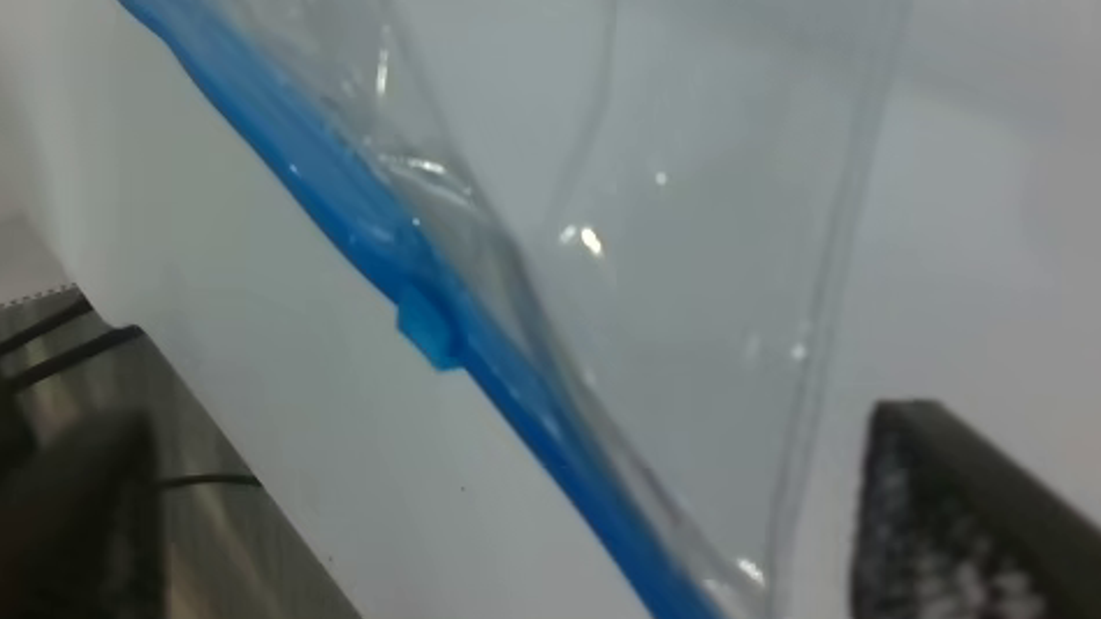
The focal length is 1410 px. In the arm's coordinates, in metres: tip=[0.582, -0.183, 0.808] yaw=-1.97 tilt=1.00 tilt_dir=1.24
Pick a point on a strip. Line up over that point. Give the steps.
Strip: pixel (309, 191)
Going straight down, the gripper lands at: (1084, 231)
Gap right in the image ≈ -0.194 m
Gap up in the image ≈ -0.084 m (measured parallel to the ground, though from here the point appears above the landing spot)
Image right, in the arm's axes = (cos(yaw), sin(yaw)) = (cos(-1.97), sin(-1.97)) = (-0.389, -0.921)
Image up, in the arm's axes = (-sin(yaw), cos(yaw)) = (0.921, -0.389)
Move = gap right × image right + gap up × image up = -0.194 × (-0.389, -0.921) + (-0.084) × (0.921, -0.389) = (-0.002, 0.211) m
Goal = tip + move = (0.582, -0.183) + (-0.002, 0.211) = (0.580, 0.028) m
Length of the move = √((-0.002)² + 0.211²) = 0.211 m
Already lined up (within 0.02 m)? 0.211 ≥ 0.02, so no
